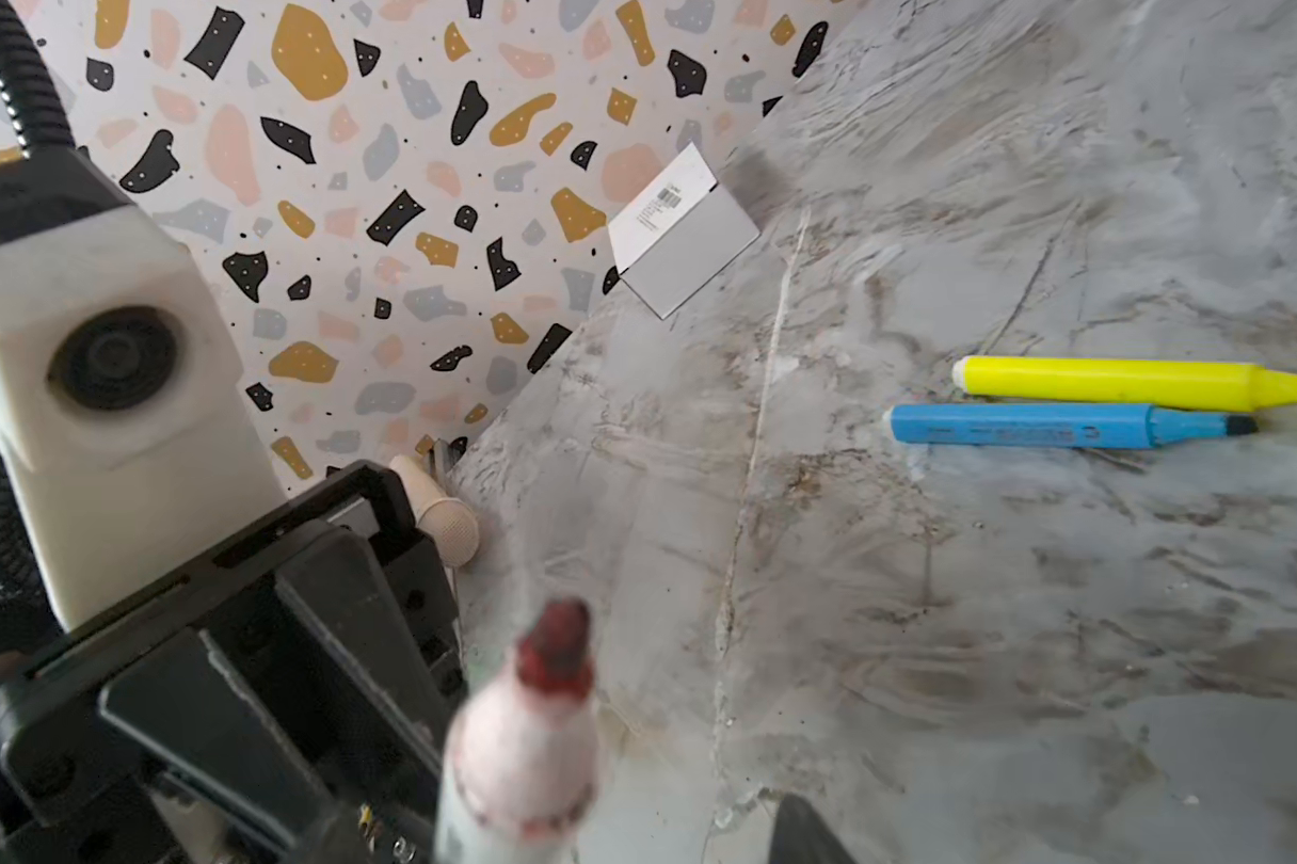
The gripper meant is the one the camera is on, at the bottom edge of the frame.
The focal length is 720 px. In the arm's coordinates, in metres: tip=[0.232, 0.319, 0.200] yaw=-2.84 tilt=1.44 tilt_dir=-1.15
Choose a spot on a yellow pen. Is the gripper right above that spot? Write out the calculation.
Yellow pen: pixel (1151, 380)
Spot straight below the gripper: (569, 838)
Error right in the image ≈ 0.124 m
Error up in the image ≈ 0.163 m
Image right, in the arm's axes = (cos(yaw), sin(yaw)) = (cos(-2.84), sin(-2.84)) = (-0.955, -0.297)
Image up, in the arm's axes = (-sin(yaw), cos(yaw)) = (0.297, -0.955)
Move = error right × image right + error up × image up = 0.124 × (-0.955, -0.297) + 0.163 × (0.297, -0.955) = (-0.070, -0.192) m
New position = tip + move = (0.232, 0.319) + (-0.070, -0.192) = (0.162, 0.127) m
Distance to move = √((-0.070)² + (-0.192)²) = 0.204 m
Lined up (within 0.02 m)? 0.204 ≥ 0.02, so no
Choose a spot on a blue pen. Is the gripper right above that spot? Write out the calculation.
Blue pen: pixel (1050, 430)
Spot straight below the gripper: (569, 838)
Error right in the image ≈ 0.091 m
Error up in the image ≈ 0.167 m
Image right, in the arm's axes = (cos(yaw), sin(yaw)) = (cos(-2.84), sin(-2.84)) = (-0.955, -0.297)
Image up, in the arm's axes = (-sin(yaw), cos(yaw)) = (0.297, -0.955)
Move = error right × image right + error up × image up = 0.091 × (-0.955, -0.297) + 0.167 × (0.297, -0.955) = (-0.037, -0.187) m
New position = tip + move = (0.232, 0.319) + (-0.037, -0.187) = (0.195, 0.132) m
Distance to move = √((-0.037)² + (-0.187)²) = 0.191 m
Lined up (within 0.02 m)? 0.191 ≥ 0.02, so no
